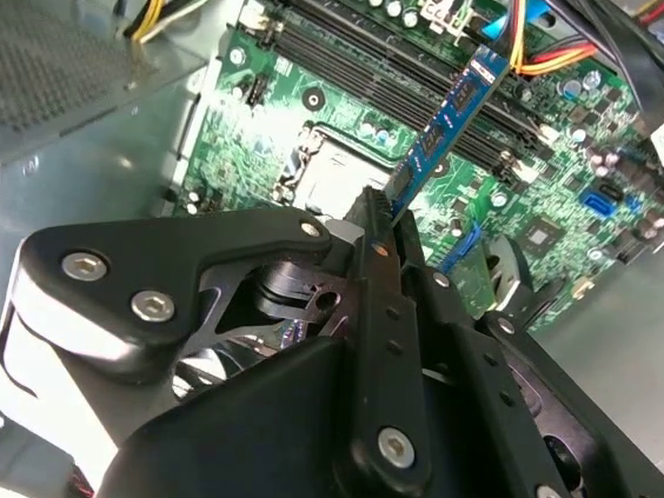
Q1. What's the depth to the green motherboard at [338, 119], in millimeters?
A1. 247 mm

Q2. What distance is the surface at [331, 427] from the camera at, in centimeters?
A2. 7.2 cm

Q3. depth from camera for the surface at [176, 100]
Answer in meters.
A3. 0.230 m

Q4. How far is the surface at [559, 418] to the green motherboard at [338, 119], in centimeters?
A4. 18.7 cm

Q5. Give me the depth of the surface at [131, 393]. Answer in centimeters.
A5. 7.3 cm

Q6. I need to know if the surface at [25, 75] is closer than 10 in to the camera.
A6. yes

